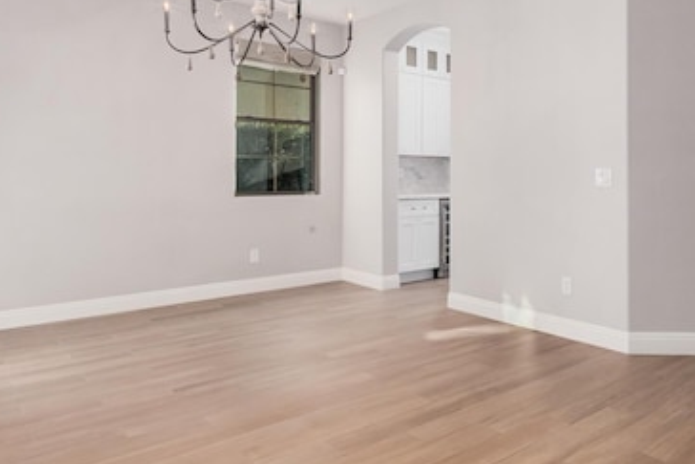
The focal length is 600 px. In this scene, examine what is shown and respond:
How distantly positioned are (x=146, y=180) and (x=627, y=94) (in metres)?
3.90

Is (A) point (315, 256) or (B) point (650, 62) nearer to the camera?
(B) point (650, 62)

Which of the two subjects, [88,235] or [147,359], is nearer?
[147,359]

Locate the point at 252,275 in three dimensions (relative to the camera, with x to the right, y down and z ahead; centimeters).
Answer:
(-86, 40, 599)

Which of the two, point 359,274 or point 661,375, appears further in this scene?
point 359,274

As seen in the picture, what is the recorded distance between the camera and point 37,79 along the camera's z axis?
4.85 m

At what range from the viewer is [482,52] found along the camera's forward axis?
4582 millimetres

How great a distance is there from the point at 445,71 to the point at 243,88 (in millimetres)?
2275

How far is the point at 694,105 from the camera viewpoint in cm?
342

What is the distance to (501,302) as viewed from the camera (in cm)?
459

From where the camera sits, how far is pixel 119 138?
5.21 metres

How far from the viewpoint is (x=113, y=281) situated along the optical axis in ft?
17.4

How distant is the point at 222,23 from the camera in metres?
5.60

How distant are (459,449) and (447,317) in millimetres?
2291

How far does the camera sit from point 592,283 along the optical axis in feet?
12.7

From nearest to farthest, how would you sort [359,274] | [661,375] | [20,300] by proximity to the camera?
[661,375]
[20,300]
[359,274]

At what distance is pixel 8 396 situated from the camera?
3.47 m

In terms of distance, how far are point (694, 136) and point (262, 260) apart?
4010 mm

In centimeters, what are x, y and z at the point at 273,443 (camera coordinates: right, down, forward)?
(-29, 88, 269)

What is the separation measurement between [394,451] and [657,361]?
1899 millimetres

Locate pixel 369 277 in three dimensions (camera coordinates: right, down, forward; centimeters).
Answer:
(25, 45, 612)

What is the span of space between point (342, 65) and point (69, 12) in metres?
2.55

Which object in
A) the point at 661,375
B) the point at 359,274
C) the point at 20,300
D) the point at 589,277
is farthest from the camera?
the point at 359,274
